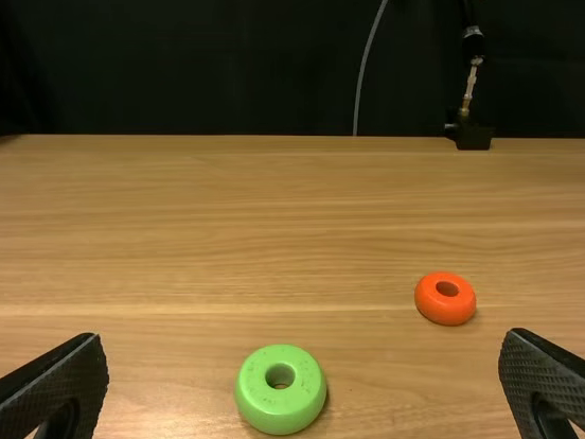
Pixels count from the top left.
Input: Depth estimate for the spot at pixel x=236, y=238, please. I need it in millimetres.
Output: Approximately 387 millimetres.
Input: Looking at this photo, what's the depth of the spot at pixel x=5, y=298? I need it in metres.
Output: Depth: 0.316 metres.
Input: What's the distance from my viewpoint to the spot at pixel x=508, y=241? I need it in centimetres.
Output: About 39.1 centimetres.
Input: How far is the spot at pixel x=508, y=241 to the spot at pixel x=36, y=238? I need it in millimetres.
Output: Estimated: 441 millimetres.
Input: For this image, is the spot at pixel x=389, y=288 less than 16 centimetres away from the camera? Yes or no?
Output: No.
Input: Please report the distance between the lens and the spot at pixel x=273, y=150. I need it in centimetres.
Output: Roughly 56.0 centimetres.
